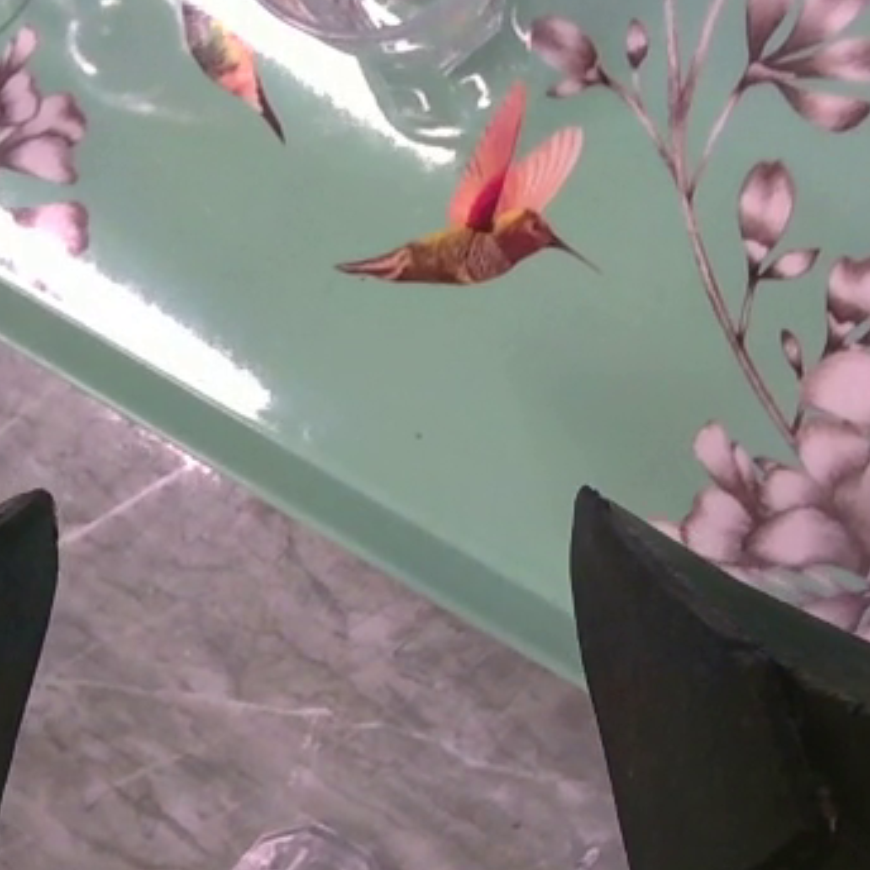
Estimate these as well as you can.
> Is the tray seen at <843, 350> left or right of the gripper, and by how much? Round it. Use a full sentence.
With respect to the gripper tips, the lateral displacement of the tray seen at <843, 350> is 13 cm right.
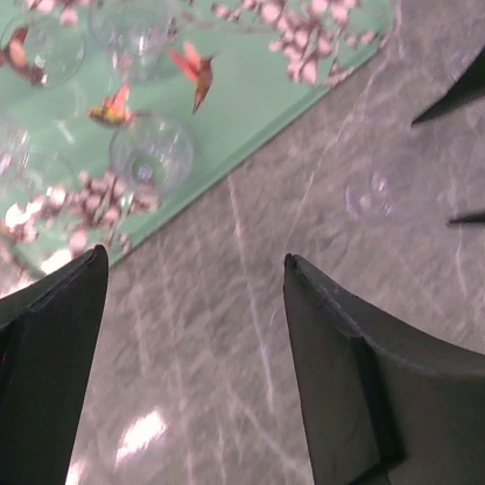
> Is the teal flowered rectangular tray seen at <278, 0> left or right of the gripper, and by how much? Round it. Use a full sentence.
With respect to the gripper tips, the lateral displacement of the teal flowered rectangular tray seen at <278, 0> is 7 cm right.
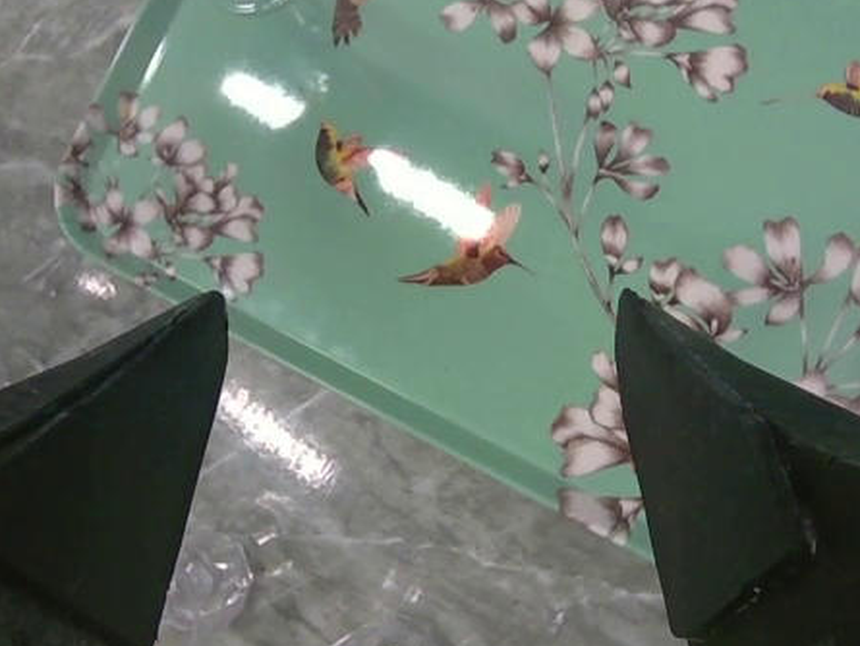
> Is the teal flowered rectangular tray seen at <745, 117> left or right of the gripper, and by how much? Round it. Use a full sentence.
With respect to the gripper tips, the lateral displacement of the teal flowered rectangular tray seen at <745, 117> is 15 cm right.
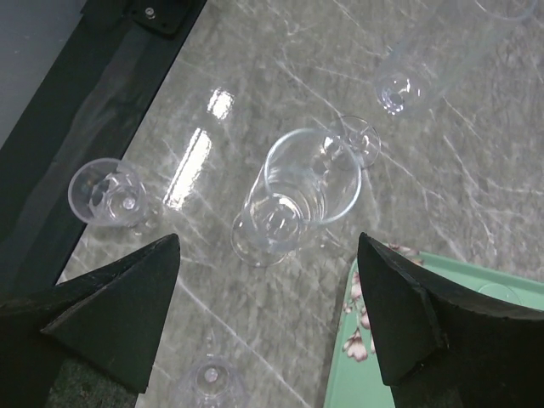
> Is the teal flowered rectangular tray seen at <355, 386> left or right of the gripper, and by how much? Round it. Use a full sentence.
With respect to the gripper tips, the lateral displacement of the teal flowered rectangular tray seen at <355, 386> is 9 cm right.
